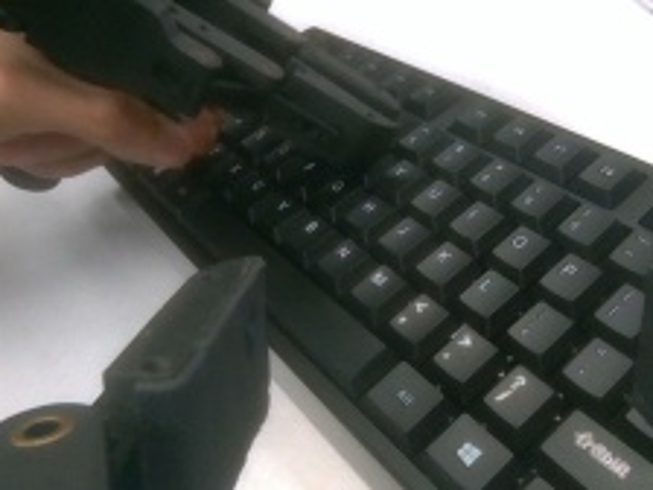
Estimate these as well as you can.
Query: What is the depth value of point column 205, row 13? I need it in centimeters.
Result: 23.0
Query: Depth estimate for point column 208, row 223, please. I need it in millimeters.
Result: 248
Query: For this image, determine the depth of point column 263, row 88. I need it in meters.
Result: 0.213
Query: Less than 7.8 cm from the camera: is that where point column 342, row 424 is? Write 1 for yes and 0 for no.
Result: 0
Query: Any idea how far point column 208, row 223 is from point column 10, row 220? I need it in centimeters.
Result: 13.1
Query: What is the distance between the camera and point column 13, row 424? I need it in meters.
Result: 0.069
